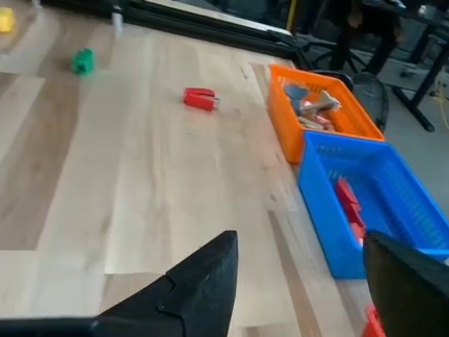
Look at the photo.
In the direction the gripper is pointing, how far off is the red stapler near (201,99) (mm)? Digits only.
330

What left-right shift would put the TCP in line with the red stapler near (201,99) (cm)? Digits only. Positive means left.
+10.2

